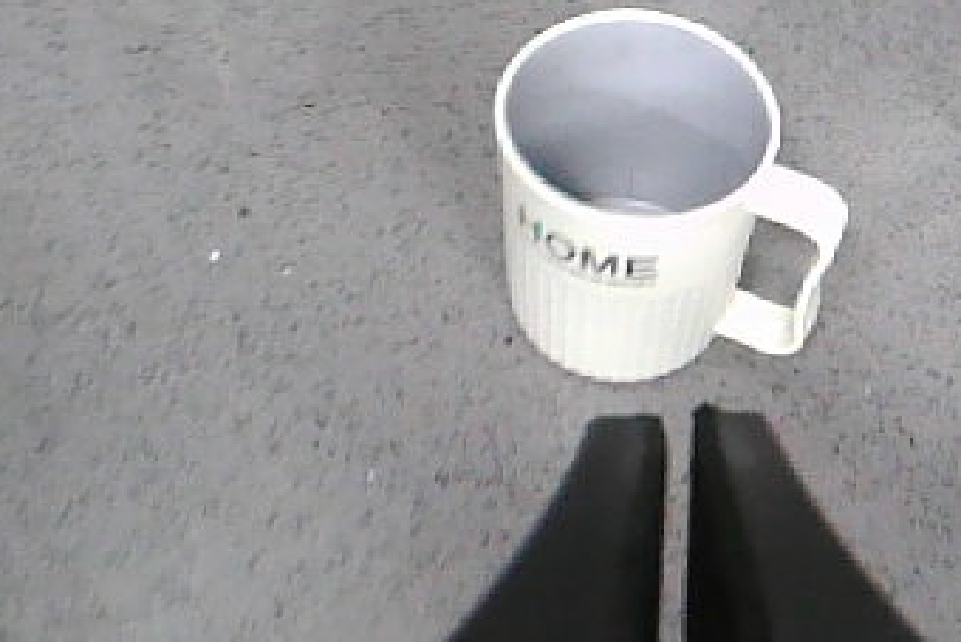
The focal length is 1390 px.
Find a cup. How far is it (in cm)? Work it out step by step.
Location: (634, 125)
Edge pixels: (656, 11), (687, 361)
Apparent size = √((687 − 656)² + (361 − 11)²) = 351 px
Physical size ≈ 11.4 cm
Distance = focal length × physical size / apparent size = 1390 × 11.4 / 351 = 45.1 cm
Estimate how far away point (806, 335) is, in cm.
47.2
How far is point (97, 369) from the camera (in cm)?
43.8
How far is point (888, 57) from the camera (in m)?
0.55
